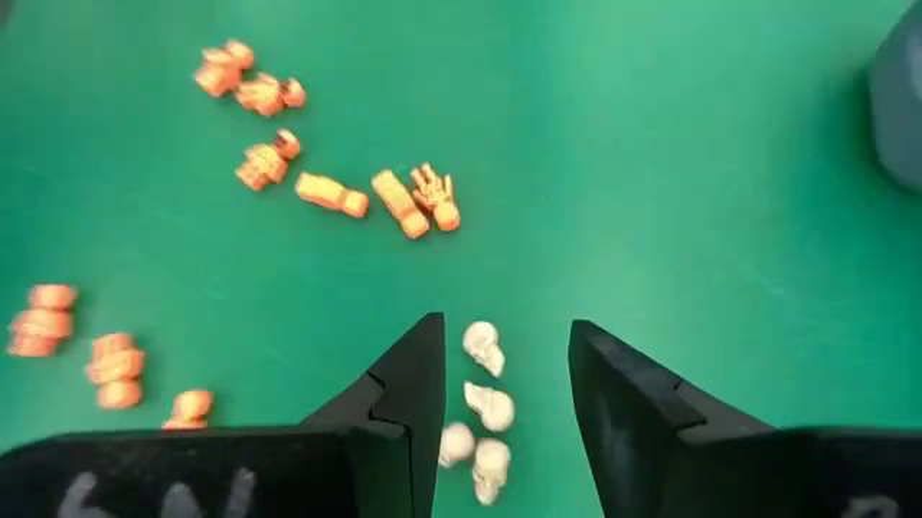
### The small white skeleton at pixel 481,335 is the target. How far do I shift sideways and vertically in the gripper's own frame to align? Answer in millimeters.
1 to the left, 53 down

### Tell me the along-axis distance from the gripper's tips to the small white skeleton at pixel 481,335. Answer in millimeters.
96

